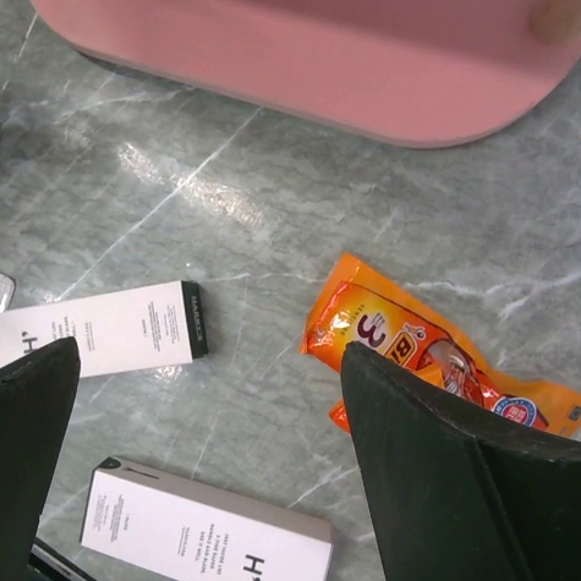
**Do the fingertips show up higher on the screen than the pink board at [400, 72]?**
No.

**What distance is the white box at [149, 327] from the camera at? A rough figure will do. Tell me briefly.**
326 mm.

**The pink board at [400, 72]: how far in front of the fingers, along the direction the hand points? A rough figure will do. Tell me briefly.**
215 mm.

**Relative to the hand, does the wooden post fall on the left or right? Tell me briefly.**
Easy: right.

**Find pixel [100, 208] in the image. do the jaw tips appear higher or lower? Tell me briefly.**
In the image, the jaw tips appear lower than pixel [100, 208].

